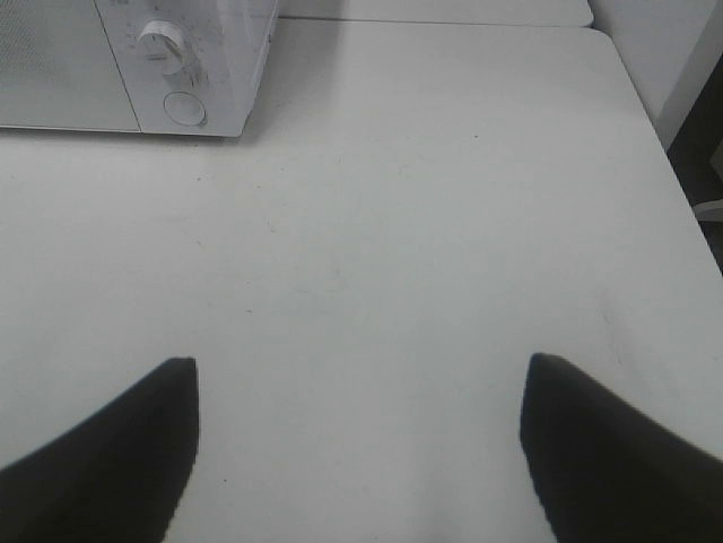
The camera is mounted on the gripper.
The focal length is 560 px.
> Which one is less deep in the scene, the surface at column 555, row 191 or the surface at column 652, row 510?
The surface at column 652, row 510
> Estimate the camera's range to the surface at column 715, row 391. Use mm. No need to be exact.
383 millimetres
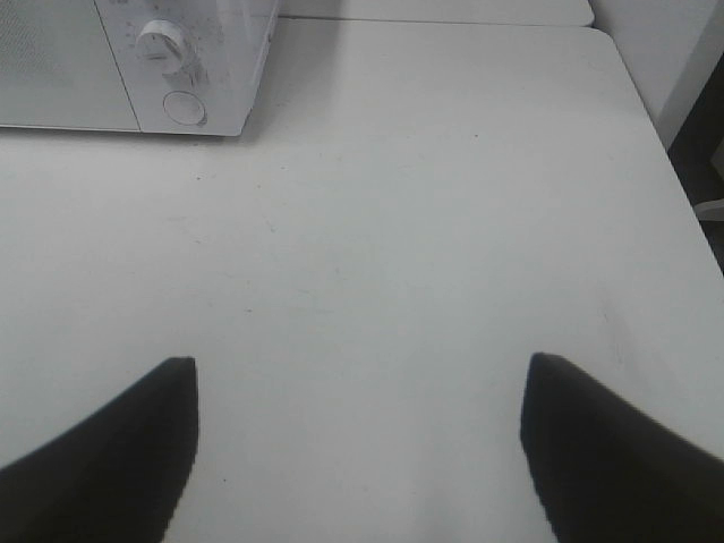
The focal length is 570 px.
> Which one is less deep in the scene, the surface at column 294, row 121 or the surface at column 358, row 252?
The surface at column 358, row 252
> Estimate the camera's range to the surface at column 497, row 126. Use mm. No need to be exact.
560 millimetres
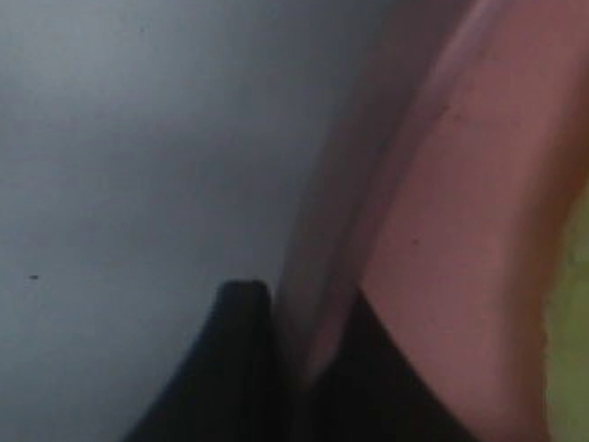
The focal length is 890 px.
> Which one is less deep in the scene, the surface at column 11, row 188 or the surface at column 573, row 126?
The surface at column 573, row 126
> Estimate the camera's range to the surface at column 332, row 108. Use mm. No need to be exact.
234 millimetres
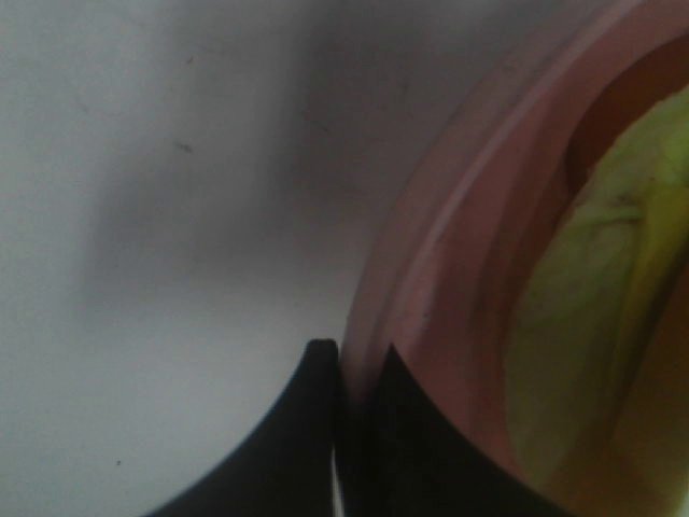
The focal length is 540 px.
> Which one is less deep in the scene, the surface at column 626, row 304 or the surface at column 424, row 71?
The surface at column 626, row 304
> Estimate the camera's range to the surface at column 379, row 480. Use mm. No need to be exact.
79 millimetres
